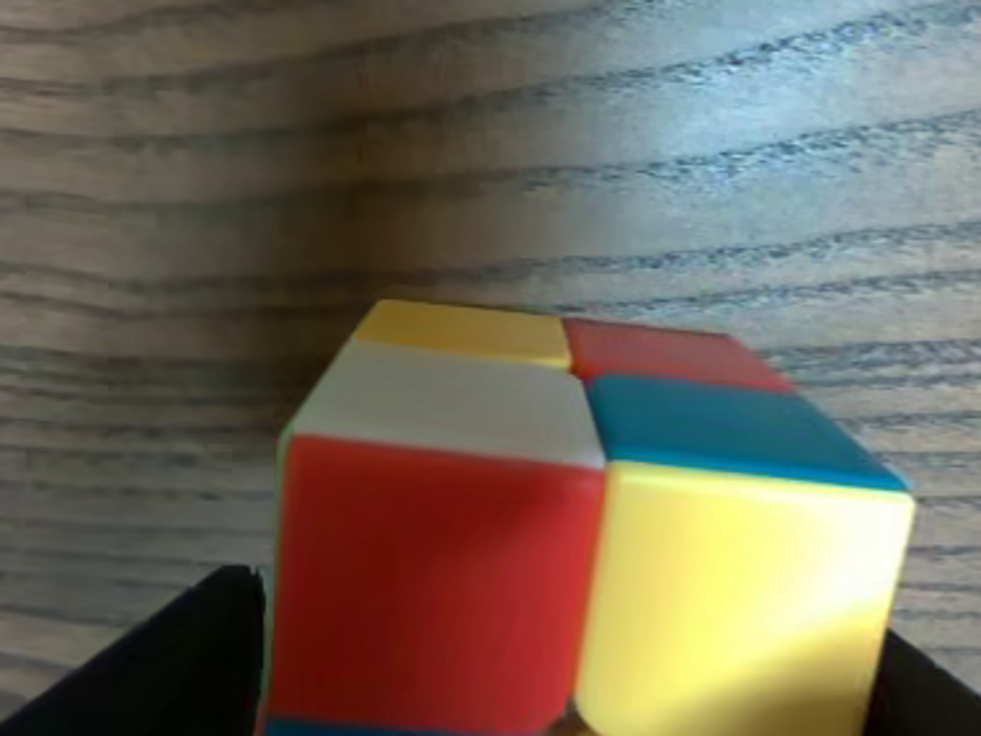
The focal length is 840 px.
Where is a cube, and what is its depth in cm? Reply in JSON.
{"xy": [760, 515], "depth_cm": 6.7}
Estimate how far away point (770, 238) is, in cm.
11.5
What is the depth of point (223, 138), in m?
0.111
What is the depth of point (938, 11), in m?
0.109
